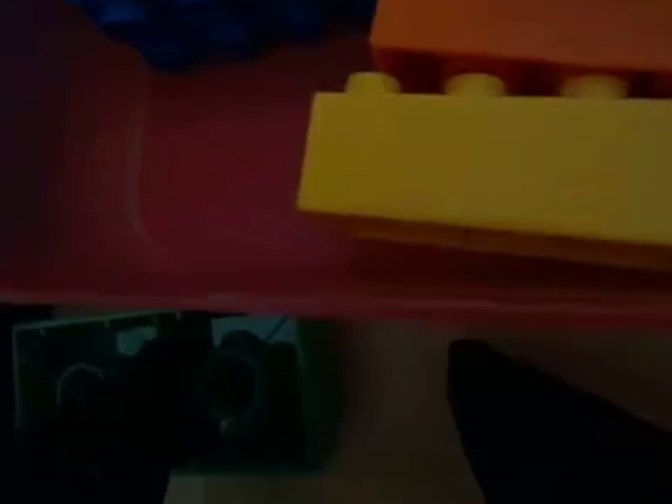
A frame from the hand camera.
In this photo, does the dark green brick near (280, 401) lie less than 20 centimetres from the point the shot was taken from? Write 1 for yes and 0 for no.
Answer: 1
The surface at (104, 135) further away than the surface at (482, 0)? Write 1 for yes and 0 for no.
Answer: 1
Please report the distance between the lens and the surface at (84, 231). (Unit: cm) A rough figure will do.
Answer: approx. 12 centimetres
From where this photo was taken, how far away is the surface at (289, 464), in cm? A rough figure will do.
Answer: approx. 11 centimetres
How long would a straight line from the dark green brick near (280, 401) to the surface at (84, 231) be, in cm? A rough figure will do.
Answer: approx. 6 centimetres
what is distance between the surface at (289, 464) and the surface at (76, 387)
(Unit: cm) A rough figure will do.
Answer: approx. 5 centimetres
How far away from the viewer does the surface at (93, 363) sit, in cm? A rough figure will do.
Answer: approx. 12 centimetres
